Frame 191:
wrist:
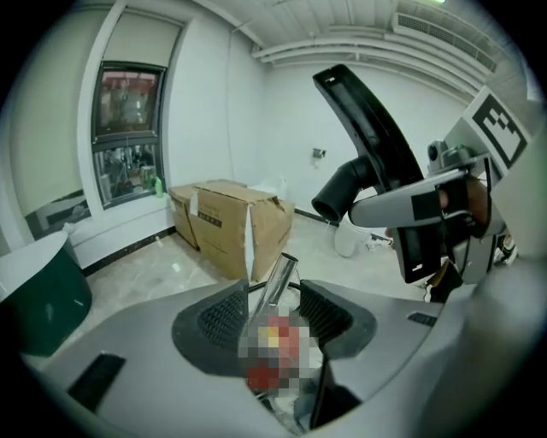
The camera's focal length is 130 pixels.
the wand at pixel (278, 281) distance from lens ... 0.6 feet
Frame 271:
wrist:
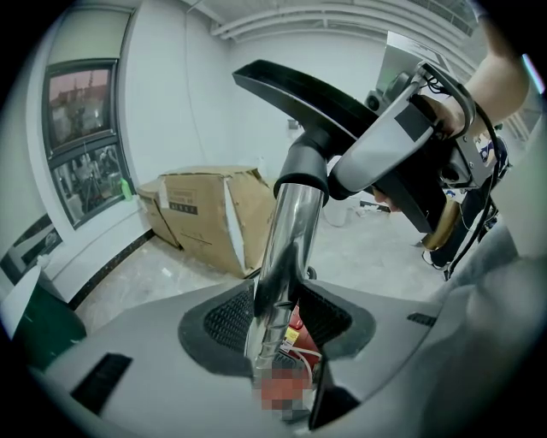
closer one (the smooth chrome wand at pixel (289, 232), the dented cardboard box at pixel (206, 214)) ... The smooth chrome wand
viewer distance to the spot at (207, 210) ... 1.7 feet
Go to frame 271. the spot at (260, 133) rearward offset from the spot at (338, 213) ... 1.4 feet
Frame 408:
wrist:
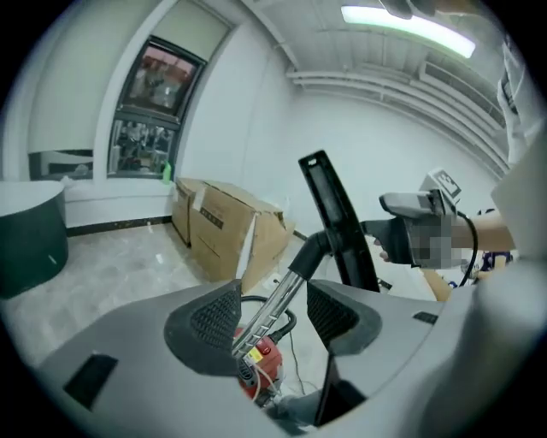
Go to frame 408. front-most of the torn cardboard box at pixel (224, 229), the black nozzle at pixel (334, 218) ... The black nozzle
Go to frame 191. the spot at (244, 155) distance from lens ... 6.2 feet
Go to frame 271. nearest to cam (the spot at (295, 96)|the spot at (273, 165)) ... The spot at (295, 96)
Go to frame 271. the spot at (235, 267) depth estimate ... 2.4 feet
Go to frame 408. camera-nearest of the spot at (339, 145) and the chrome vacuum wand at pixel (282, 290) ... The chrome vacuum wand at pixel (282, 290)
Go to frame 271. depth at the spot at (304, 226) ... 0.3 feet
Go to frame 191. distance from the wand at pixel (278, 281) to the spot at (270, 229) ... 2.2 feet
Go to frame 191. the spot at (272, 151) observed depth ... 6.7 feet
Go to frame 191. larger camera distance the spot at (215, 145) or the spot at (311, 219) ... The spot at (311, 219)
